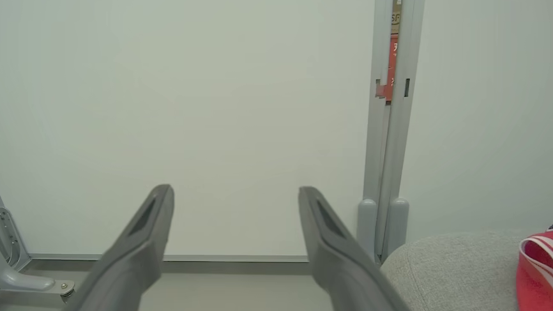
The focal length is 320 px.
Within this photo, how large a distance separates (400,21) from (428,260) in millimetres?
440

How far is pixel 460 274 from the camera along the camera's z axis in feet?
1.201

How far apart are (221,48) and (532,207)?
745 millimetres

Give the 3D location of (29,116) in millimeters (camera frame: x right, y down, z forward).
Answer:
(-588, -96, 663)

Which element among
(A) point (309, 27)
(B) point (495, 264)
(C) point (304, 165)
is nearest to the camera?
(B) point (495, 264)

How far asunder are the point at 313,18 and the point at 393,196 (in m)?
0.416

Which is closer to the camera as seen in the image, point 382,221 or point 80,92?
point 80,92

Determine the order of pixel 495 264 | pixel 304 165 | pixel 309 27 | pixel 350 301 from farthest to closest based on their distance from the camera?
pixel 304 165, pixel 309 27, pixel 495 264, pixel 350 301

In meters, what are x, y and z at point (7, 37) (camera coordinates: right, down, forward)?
(-0.585, -0.264, 0.600)

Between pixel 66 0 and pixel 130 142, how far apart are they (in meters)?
0.319

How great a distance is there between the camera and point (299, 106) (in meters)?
0.672

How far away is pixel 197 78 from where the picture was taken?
0.646 m

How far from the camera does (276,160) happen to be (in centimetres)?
71.2

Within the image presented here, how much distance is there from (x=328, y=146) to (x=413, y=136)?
16.9 centimetres

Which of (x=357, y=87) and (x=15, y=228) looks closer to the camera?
(x=357, y=87)

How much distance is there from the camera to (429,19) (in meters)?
0.620

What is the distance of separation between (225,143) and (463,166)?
504 millimetres

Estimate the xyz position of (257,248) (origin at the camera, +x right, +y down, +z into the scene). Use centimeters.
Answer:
(-5.0, 23.7, 79.3)

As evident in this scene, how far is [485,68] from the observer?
648 millimetres

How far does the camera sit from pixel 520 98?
66.6cm

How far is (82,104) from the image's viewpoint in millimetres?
657

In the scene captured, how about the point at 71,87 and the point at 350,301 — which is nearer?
the point at 350,301

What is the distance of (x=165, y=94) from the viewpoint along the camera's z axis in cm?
65.6
